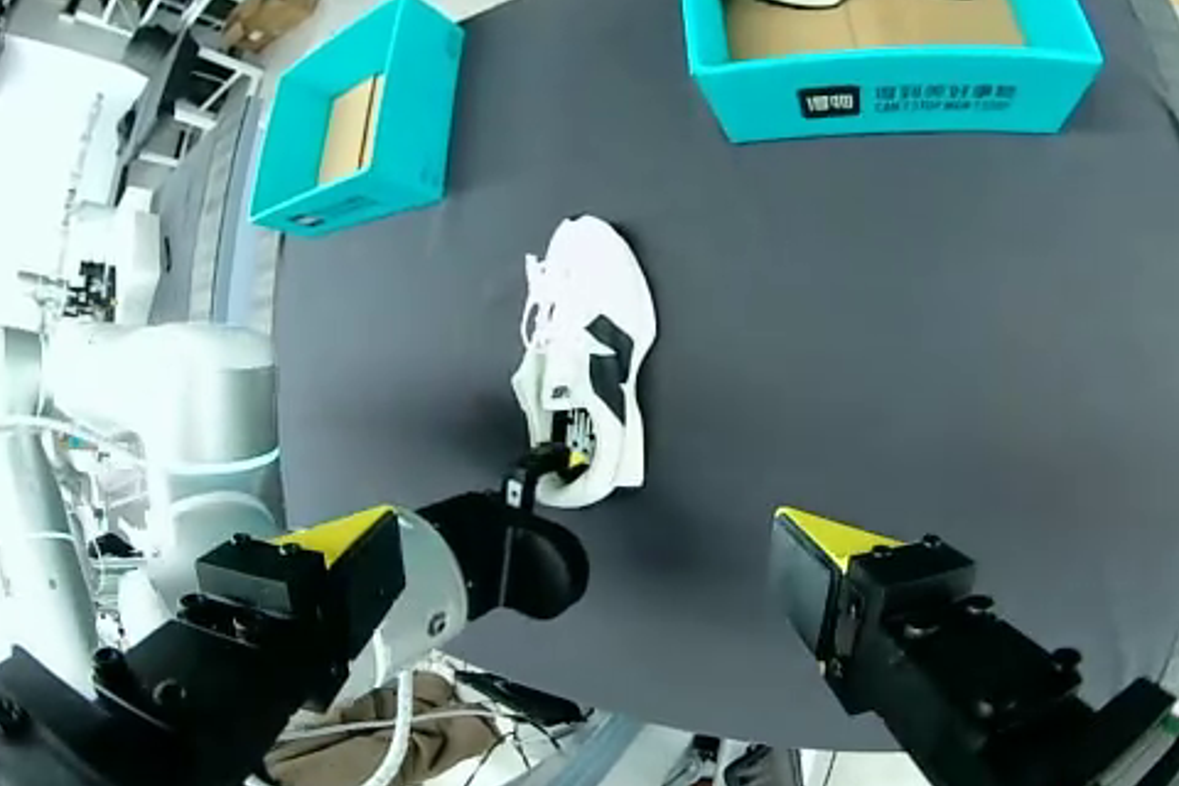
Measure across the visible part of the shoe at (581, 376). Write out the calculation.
True size ≈ 29.0 cm
Endpoints: (572, 508), (594, 216)
Apparent size = sqrt((594 - 572)^2 + (508 - 216)^2) = 293 px
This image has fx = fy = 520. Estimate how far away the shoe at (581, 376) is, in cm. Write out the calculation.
Depth = focal length * true size / apparent size = 520 * 29.0 / 293 = 51.5 cm
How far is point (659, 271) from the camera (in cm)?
52.9
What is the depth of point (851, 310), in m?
0.435
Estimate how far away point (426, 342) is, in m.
0.679
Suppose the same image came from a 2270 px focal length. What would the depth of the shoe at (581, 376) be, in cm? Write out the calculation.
Depth = focal length * true size / apparent size = 2270 * 29.0 / 293 = 224.7 cm
